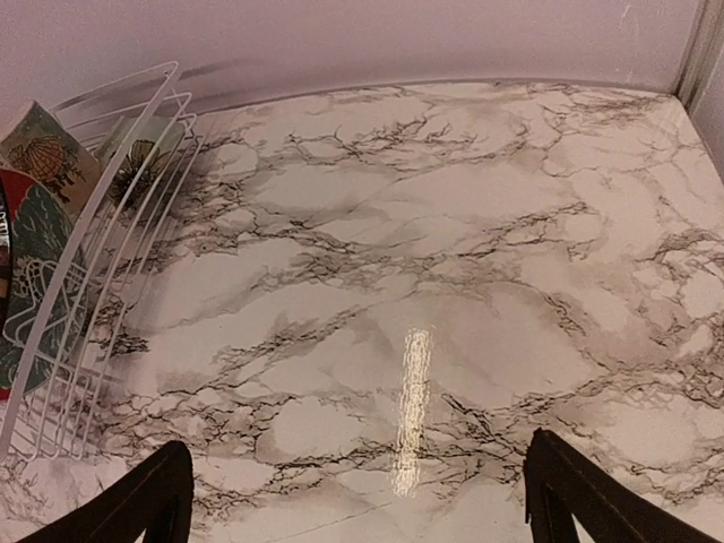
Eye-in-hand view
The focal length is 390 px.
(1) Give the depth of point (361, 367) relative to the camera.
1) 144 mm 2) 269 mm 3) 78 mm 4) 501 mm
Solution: 2)
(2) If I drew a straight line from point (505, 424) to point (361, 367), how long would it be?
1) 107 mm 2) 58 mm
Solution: 1)
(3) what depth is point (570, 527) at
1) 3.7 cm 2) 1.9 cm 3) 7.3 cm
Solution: 3)
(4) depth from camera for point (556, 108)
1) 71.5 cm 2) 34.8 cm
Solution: 2)
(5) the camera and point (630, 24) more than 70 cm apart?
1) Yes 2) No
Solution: 2)
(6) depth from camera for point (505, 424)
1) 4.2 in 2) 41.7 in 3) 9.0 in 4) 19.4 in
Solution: 3)
